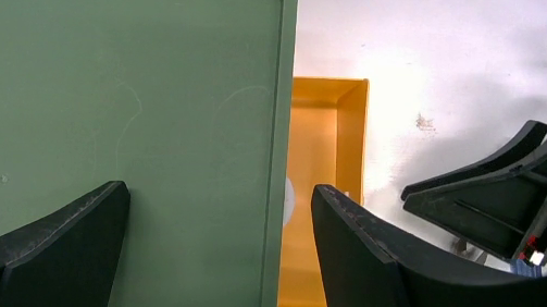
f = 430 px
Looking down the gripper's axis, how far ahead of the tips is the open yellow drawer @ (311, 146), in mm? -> 154 millimeters
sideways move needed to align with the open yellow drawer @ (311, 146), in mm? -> 72 millimeters to the right
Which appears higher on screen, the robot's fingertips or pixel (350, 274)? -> the robot's fingertips
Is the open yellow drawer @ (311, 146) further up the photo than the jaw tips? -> yes
